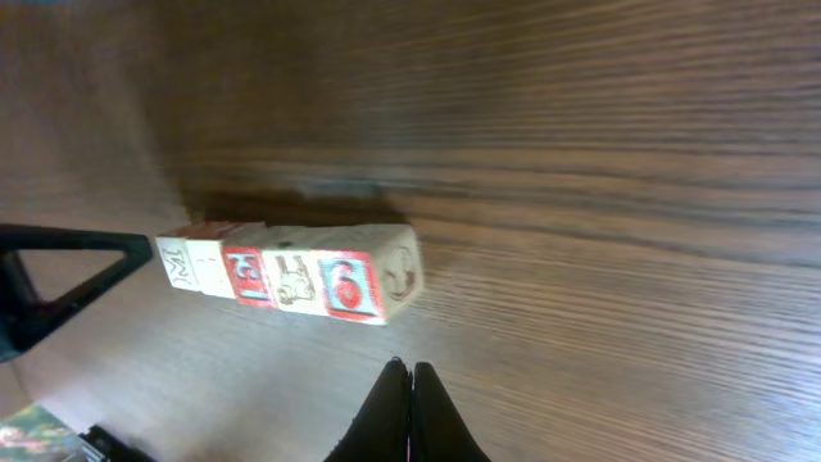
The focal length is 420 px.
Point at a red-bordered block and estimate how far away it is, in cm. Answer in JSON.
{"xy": [240, 257], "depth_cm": 18.6}
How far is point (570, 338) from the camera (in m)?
0.15
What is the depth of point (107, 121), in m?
0.27
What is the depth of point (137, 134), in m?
0.26
